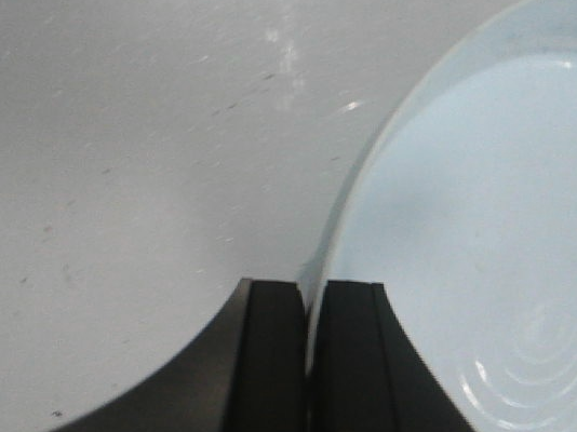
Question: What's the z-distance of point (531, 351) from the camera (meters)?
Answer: 0.163 m

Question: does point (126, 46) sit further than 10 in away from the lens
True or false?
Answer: False

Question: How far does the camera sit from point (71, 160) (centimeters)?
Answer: 20.8 cm

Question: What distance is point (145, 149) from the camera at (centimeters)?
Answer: 21.1 cm

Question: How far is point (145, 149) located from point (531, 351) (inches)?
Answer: 6.1 in

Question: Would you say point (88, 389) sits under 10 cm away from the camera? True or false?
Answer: False

